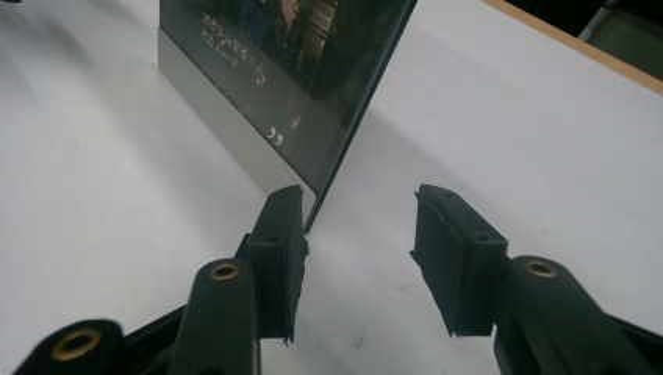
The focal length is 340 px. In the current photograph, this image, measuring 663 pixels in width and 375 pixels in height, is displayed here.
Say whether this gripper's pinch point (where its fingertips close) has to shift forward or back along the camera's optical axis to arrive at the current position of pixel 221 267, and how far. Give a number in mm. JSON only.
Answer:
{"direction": "back", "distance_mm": 44}

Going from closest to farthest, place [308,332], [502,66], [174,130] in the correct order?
[308,332]
[174,130]
[502,66]

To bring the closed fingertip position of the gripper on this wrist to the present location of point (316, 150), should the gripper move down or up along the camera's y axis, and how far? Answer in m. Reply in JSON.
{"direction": "up", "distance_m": 0.022}

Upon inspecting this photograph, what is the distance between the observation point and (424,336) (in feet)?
0.49

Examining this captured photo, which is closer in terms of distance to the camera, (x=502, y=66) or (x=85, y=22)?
(x=85, y=22)

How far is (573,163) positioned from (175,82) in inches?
10.83

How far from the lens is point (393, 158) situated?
21.2cm

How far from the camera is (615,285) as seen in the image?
0.18m

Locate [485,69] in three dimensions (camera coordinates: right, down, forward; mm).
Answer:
(135, -103, 295)

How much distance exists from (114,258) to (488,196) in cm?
20.1

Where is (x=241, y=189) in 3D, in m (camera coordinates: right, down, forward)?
(-0.047, 0.001, 0.179)

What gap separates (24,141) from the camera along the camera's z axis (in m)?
0.17

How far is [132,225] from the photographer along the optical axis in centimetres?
15.7

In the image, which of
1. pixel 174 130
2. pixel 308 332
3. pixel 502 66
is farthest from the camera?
pixel 502 66

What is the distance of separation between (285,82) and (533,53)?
0.973ft

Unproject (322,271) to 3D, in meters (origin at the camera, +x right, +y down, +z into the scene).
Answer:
(-0.004, 0.039, 0.160)

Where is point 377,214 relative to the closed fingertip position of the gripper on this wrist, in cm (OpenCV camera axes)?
(1.6, 0.8, 7.2)

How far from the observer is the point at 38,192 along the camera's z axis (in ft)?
0.52

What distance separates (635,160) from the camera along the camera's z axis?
25.3cm

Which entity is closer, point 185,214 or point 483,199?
point 185,214

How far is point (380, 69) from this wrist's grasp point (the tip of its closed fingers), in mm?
47

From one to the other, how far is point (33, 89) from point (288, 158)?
0.16 m

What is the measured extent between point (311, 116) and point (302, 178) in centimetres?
3.0

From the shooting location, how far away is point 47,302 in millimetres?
132

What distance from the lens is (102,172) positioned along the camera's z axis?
0.17 m

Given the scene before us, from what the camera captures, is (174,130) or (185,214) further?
(174,130)

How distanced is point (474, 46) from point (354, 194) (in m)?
0.22
